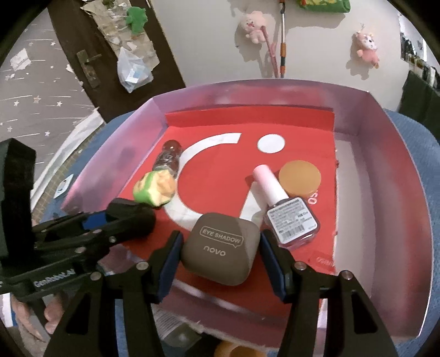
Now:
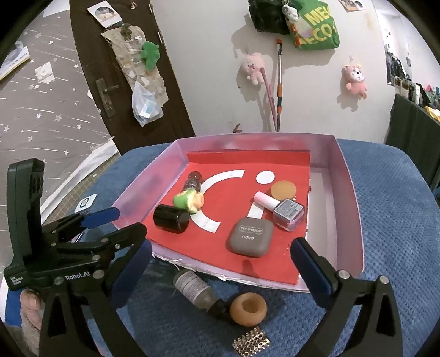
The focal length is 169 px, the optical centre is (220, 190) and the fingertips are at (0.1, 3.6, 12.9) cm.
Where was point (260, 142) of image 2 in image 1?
[263, 93]
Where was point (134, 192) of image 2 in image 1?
[100, 172]
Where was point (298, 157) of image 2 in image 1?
[318, 117]
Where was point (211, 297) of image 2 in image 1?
[189, 336]
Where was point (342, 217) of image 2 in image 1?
[383, 211]
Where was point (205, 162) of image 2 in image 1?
[188, 124]
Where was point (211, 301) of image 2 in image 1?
[189, 341]
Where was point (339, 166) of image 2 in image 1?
[378, 134]
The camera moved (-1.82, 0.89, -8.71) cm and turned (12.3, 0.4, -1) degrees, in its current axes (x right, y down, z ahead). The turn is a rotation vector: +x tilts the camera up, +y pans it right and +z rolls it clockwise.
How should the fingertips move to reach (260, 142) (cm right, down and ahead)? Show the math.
Match in image 1: (263, 93)
Lens distortion: too large to triangulate
Estimated depth ~ 28.1 cm
Right of the camera ~ 7.0 cm
Down from the camera ~ -8.5 cm
Offset = (right, down, depth) - fingertips = (7.0, -8.5, 28.1) - (0.1, 3.6, 12.9) = (6.9, -12.1, 15.2) cm
Would closing now pinch that exact spot? no
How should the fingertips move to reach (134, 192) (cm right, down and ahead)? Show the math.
Match in image 1: (100, 172)
Lens distortion: too large to triangulate
Estimated depth ~ 26.1 cm
Right of the camera ~ -14.6 cm
Down from the camera ~ 0.3 cm
Offset = (right, down, depth) - fingertips = (-14.6, 0.3, 26.1) - (0.1, 3.6, 12.9) = (-14.7, -3.3, 13.2) cm
Would closing now pinch that exact spot? no
